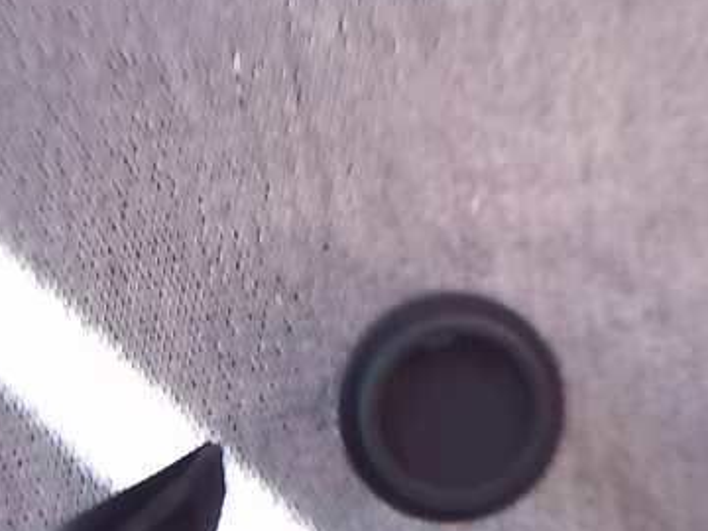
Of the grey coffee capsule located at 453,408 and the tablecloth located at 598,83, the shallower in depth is the grey coffee capsule.
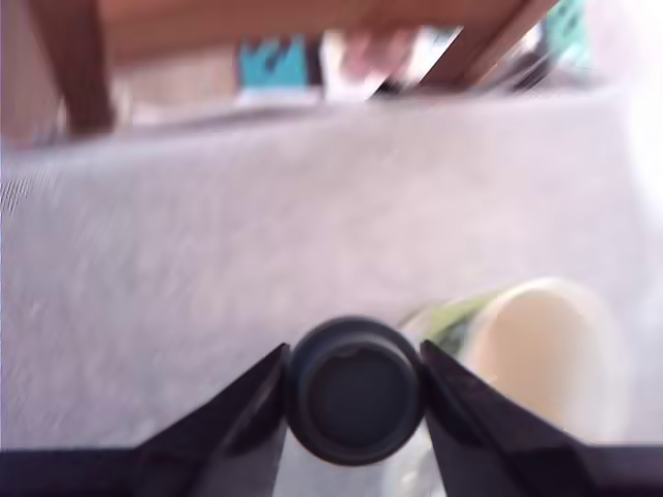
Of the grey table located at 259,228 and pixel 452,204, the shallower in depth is the grey table located at 259,228.
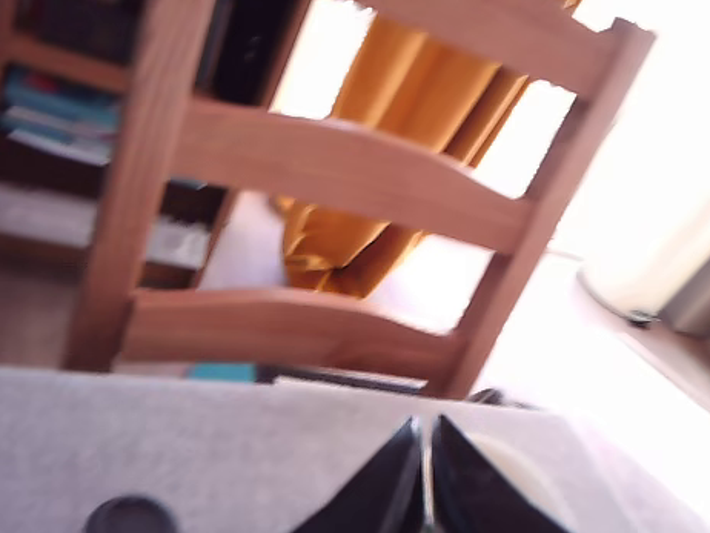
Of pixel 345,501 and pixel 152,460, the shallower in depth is pixel 345,501.
